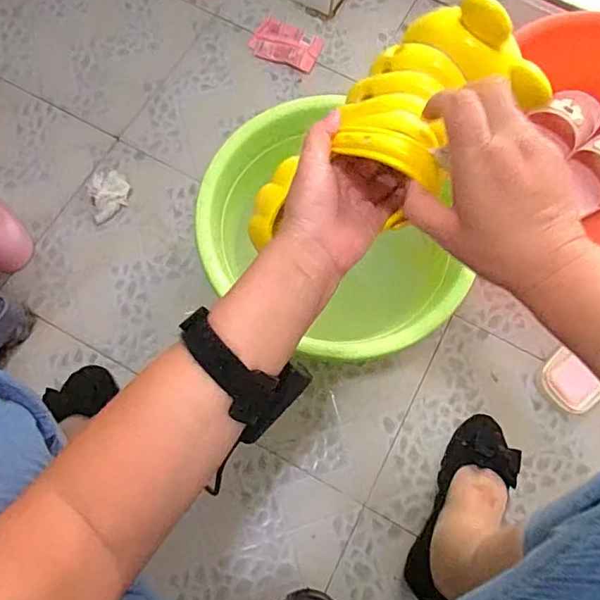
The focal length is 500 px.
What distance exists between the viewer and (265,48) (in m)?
0.856

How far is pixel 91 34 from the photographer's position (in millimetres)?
868

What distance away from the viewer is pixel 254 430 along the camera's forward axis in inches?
14.90

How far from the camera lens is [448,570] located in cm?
59.0

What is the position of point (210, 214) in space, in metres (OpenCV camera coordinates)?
(-0.112, -0.108, 0.629)

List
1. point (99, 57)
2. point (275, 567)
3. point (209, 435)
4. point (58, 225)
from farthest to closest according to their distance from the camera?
1. point (99, 57)
2. point (58, 225)
3. point (275, 567)
4. point (209, 435)

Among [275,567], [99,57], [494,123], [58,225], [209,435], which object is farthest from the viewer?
[99,57]

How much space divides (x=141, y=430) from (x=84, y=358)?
1.451 feet

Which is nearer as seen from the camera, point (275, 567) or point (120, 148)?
point (275, 567)

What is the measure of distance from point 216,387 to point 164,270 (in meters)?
0.466

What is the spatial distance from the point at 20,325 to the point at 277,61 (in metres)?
0.587

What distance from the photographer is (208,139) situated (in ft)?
2.696

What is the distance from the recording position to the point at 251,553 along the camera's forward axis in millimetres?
663

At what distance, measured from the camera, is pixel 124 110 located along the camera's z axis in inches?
32.46

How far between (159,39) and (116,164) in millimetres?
253

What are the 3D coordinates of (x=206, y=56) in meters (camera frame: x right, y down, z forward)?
(-0.162, -0.424, 0.862)

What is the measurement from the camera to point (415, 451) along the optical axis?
70.3 centimetres

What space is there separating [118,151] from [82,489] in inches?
25.07

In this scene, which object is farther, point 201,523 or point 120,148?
point 120,148

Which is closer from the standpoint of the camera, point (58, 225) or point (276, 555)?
point (276, 555)

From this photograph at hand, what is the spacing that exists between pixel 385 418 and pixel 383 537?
0.151 m

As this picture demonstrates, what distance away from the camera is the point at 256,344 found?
33.2cm

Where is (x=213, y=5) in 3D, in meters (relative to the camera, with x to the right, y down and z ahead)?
(-0.155, -0.531, 0.887)
